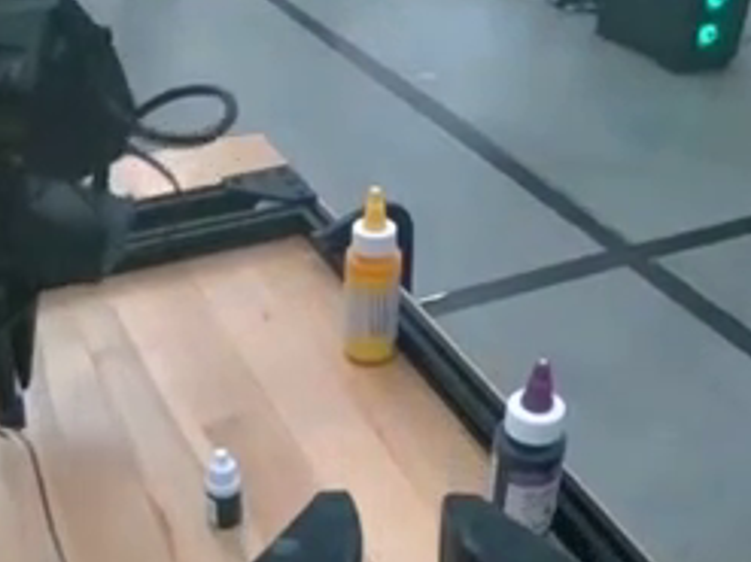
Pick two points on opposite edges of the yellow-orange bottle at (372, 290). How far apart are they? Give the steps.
Physical size ≈ 11.3 cm
Opposite edges: (372, 189), (372, 363)
Size in pixels = 363 - 189 = 174 px
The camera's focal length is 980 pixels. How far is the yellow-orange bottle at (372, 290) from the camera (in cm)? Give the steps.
Depth = focal length * physical size / size in pixels = 980 * 11.3 / 174 = 63.6 cm
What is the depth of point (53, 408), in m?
0.618
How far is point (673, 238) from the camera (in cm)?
243.3
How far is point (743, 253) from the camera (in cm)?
237.4
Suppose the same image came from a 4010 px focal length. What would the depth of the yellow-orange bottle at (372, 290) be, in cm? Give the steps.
Depth = focal length * physical size / size in pixels = 4010 * 11.3 / 174 = 260.4 cm
